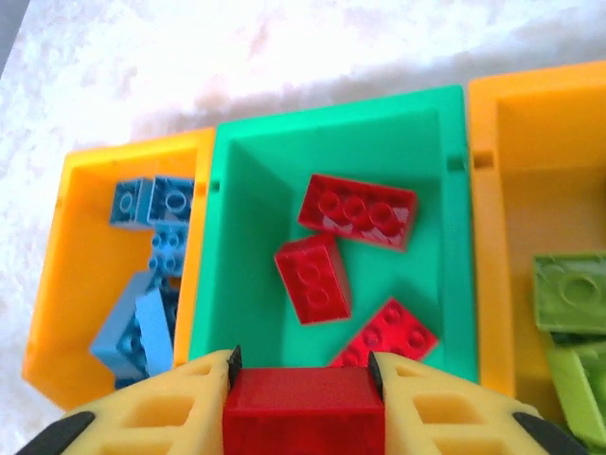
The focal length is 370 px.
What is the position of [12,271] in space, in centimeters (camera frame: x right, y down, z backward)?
(-29.2, 4.0, -37.1)

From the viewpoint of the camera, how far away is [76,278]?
0.236m

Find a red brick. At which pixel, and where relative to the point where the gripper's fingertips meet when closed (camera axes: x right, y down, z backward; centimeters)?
[303,412], offset (-0.1, -0.1, 2.3)

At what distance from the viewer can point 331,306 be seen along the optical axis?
0.699 feet

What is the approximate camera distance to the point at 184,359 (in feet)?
0.569

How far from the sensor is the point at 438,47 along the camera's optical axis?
23.8 cm

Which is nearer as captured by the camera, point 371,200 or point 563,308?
point 563,308

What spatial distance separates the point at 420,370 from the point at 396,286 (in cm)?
13.9

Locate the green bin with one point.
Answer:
(237, 246)

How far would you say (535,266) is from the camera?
0.160 meters

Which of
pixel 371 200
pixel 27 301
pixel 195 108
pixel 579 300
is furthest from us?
pixel 27 301

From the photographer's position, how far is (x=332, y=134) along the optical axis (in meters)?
0.182

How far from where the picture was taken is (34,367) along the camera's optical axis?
0.216 m

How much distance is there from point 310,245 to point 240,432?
5.54 inches

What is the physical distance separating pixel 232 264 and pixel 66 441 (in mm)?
132

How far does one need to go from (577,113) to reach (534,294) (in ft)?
0.249

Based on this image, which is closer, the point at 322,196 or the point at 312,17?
the point at 322,196

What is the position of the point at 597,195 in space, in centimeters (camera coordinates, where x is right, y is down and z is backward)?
(14.6, -1.8, -18.3)

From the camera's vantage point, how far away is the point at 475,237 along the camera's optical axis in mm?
133
